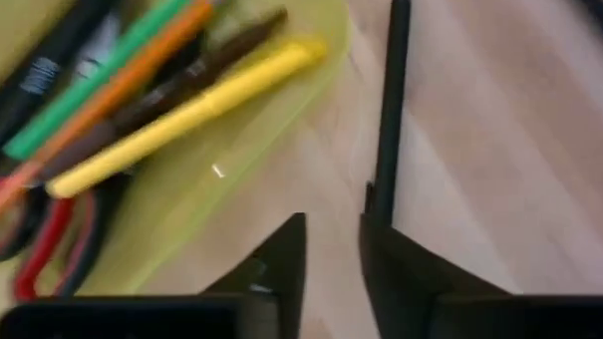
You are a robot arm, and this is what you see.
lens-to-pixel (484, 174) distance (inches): 6
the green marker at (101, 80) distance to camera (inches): 6
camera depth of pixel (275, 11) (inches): 7
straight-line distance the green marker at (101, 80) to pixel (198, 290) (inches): 4
